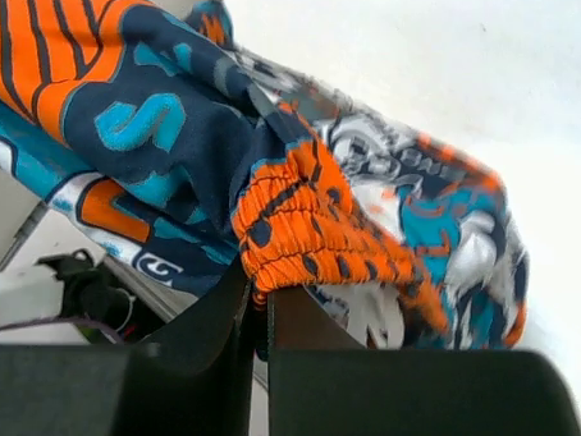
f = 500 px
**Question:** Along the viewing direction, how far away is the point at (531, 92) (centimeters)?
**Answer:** Its depth is about 62.1 cm.

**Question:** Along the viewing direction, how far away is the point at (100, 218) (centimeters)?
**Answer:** Its depth is about 15.8 cm.

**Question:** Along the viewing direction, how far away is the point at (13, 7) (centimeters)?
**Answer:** Its depth is about 15.7 cm.

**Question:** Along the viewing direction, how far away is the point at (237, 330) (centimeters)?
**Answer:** Its depth is about 8.5 cm.

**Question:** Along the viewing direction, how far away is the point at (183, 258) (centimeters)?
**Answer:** Its depth is about 15.5 cm.

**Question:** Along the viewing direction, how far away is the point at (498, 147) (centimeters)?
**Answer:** Its depth is about 61.4 cm.

